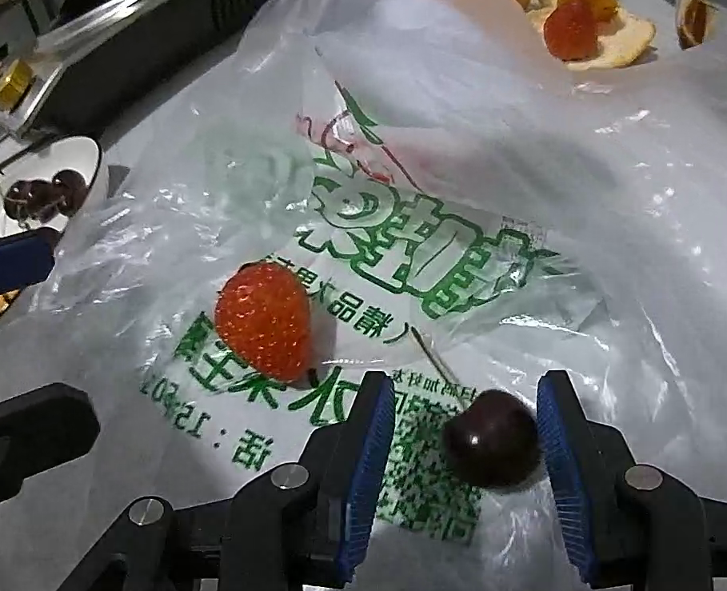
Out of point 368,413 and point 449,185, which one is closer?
point 368,413

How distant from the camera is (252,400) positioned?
0.169 m

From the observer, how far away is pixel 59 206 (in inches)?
10.17

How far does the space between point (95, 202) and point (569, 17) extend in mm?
278

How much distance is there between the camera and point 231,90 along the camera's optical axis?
0.176 metres

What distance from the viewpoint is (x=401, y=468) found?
0.459 ft

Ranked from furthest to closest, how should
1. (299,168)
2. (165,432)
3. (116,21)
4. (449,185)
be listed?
(116,21) > (299,168) > (165,432) > (449,185)

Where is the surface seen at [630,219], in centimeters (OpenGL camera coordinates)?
(7.1, 2.0, -11.7)

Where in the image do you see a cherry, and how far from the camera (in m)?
(492, 450), 0.116 m

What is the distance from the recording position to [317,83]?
0.161 m

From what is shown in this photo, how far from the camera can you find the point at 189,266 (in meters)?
0.210

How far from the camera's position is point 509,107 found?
12.2 centimetres

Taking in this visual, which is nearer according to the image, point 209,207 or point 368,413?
point 368,413

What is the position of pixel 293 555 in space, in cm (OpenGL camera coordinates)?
(-1.3, -4.2, -7.1)

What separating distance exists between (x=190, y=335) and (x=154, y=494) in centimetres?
6.6

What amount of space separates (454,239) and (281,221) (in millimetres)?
74

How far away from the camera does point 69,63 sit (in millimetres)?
280

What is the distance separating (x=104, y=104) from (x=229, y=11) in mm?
147
